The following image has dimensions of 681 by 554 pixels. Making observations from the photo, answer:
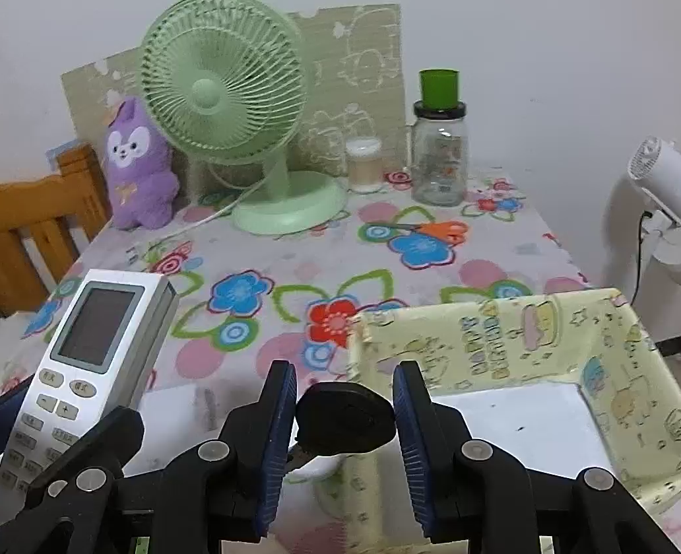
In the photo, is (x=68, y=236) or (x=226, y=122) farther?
(x=68, y=236)

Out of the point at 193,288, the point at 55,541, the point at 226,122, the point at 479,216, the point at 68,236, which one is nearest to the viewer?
the point at 55,541

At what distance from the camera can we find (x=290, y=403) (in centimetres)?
10.7

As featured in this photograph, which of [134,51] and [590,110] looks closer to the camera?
[134,51]

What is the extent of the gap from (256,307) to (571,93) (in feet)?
2.065

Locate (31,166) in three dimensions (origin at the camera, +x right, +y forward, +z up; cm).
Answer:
(-63.1, 63.0, 22.3)

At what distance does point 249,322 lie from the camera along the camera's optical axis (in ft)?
1.339

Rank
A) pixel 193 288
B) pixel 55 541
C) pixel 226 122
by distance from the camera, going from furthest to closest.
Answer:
pixel 193 288 > pixel 226 122 > pixel 55 541

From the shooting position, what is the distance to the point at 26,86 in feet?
1.750

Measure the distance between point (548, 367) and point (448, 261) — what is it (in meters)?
0.198

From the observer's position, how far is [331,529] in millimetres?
233

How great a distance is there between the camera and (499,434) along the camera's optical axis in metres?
0.266

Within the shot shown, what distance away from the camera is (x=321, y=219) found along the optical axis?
1.806 ft

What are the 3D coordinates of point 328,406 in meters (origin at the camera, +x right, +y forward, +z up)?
(-0.004, 0.116, -0.038)

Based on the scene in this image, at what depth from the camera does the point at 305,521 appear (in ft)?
0.787

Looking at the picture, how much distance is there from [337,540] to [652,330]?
124.3 centimetres

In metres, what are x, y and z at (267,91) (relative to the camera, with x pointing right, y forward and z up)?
(-0.077, 0.391, 0.194)

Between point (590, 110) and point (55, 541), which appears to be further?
point (590, 110)

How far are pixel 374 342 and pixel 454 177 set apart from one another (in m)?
0.346

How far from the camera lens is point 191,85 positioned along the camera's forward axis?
384mm

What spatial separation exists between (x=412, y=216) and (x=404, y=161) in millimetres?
173

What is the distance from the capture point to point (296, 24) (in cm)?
52.9
